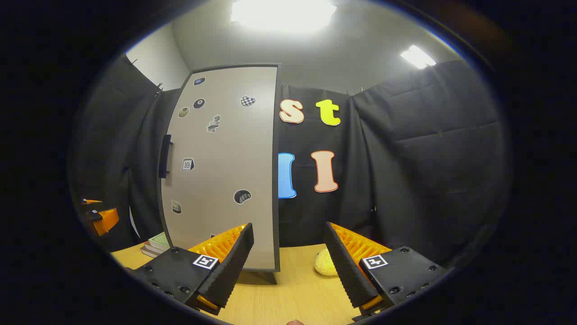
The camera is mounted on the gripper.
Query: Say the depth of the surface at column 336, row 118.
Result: The camera sees the surface at column 336, row 118 at a depth of 1018 mm.
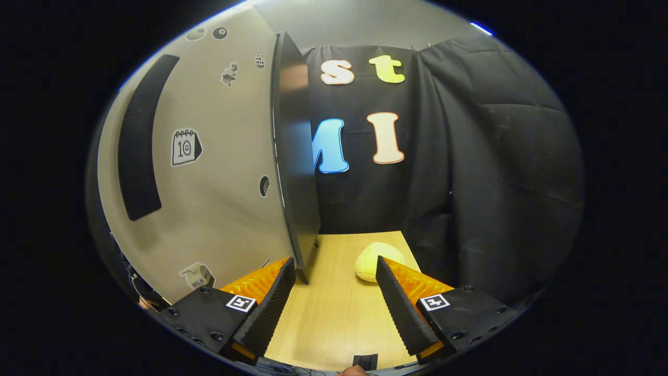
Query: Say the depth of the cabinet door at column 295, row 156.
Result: The camera sees the cabinet door at column 295, row 156 at a depth of 427 mm.
